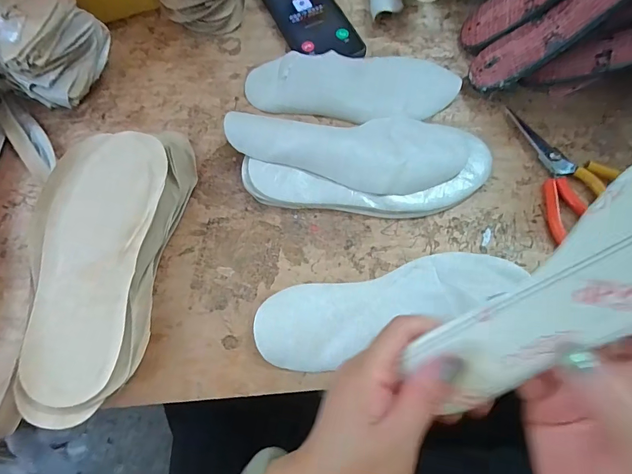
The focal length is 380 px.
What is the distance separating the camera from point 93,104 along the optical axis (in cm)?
43.4

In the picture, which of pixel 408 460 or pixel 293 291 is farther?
pixel 293 291

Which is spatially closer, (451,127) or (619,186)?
(619,186)

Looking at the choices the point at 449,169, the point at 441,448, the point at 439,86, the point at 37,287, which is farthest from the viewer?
the point at 441,448

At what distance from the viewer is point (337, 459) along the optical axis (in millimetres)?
209

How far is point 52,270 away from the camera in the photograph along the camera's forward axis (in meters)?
0.324

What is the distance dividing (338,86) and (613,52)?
0.271 metres

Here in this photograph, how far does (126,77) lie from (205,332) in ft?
1.059

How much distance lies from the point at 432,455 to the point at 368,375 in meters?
0.372

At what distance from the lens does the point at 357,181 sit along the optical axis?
36.6 cm

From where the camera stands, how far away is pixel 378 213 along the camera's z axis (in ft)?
1.205

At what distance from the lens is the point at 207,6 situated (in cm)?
43.6

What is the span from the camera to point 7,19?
36.8 cm

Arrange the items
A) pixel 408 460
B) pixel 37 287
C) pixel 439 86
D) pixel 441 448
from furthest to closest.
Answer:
pixel 441 448
pixel 439 86
pixel 37 287
pixel 408 460

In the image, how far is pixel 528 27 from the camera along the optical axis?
1.253ft

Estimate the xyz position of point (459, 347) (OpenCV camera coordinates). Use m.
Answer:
(0.081, 0.062, 0.212)

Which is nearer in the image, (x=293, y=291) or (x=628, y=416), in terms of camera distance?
(x=628, y=416)

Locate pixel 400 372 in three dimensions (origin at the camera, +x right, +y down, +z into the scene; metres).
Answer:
(0.049, 0.078, 0.217)

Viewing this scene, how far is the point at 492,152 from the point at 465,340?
25.6 centimetres

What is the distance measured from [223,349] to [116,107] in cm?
30.8

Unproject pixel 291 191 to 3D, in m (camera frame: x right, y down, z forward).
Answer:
(-0.024, -0.045, 0.371)

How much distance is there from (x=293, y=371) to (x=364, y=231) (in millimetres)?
144

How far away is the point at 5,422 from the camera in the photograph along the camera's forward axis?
0.305 metres
